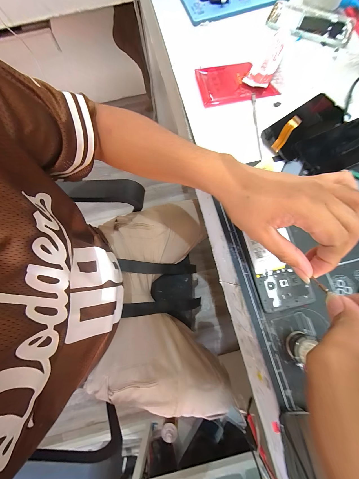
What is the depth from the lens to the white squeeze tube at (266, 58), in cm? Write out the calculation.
Edges: (289, 30), (252, 87)
Real span parallel to the image plane: about 12.5 cm
Span in the image = sqrt((289 - 252)^2 + (87 - 30)^2) = 68 px
Focal length: about 170 px
Distance = focal length * real span / span in the image = 170 * 12.5 / 68 = 31.2 cm
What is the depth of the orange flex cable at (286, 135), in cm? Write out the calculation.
Edges: (298, 116), (272, 150)
Real span parallel to the image plane: about 6.6 cm
Span in the image = sqrt((298 - 272)^2 + (150 - 116)^2) = 43 px
Distance = focal length * real span / span in the image = 170 * 6.6 / 43 = 26.1 cm
